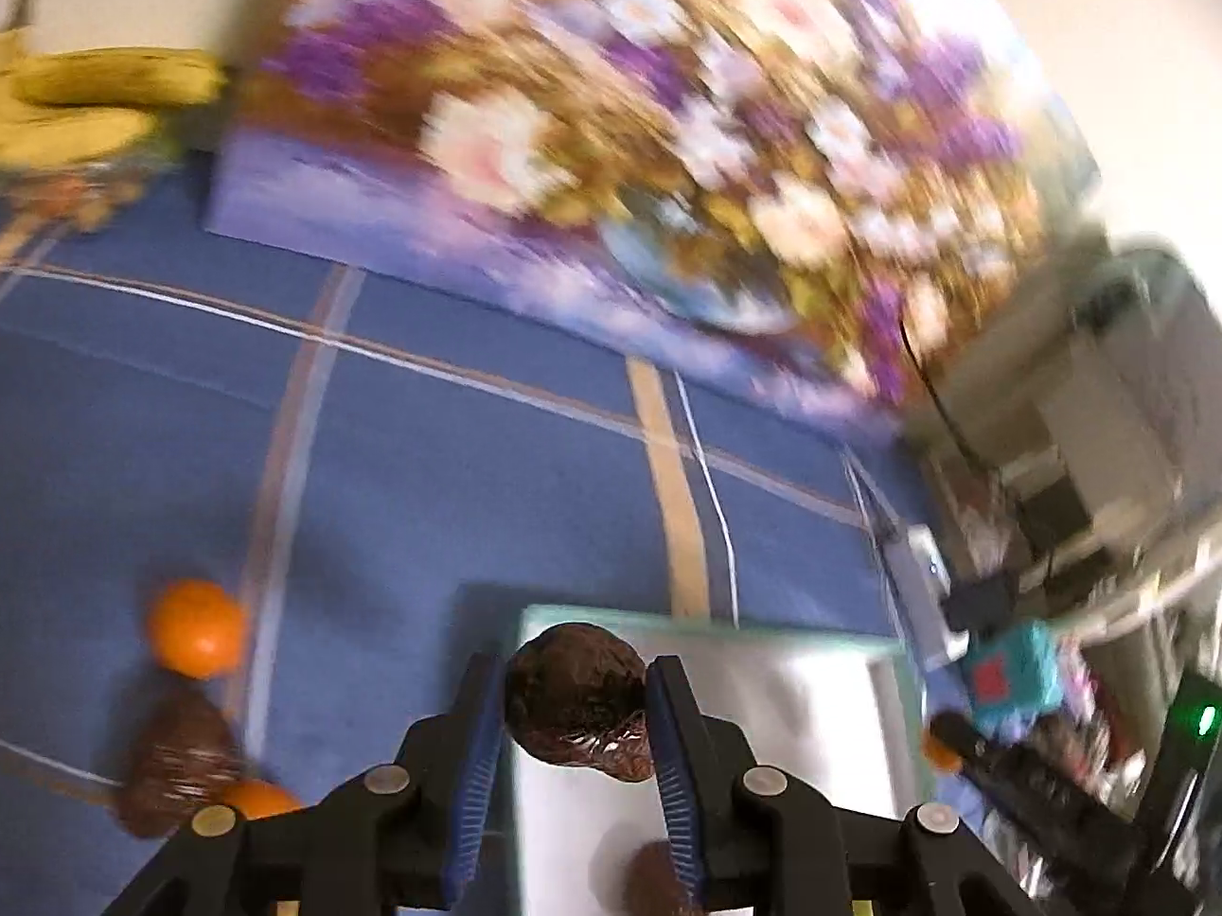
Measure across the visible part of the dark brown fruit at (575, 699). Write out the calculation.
Physical span ≈ 3.2 cm
Endpoints: (570, 623), (580, 766)
Span in the image = √((580 − 570)² + (766 − 623)²) = 143 px
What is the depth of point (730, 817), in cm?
6.8
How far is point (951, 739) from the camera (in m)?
0.221
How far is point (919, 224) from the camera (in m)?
0.335
